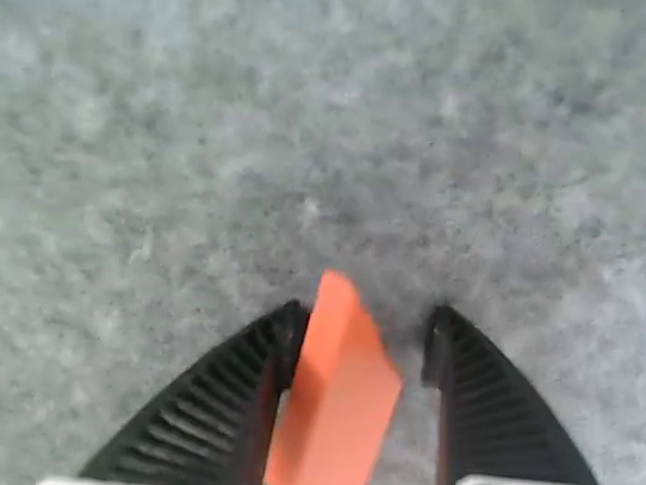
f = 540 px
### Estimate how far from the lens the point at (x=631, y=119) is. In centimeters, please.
10.8 cm

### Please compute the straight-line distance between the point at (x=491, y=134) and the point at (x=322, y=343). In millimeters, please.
56 mm

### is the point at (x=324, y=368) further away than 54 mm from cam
yes

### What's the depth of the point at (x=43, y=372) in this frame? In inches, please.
4.7 in

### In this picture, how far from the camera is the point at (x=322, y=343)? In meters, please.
0.114 m

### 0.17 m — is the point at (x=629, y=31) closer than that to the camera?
yes

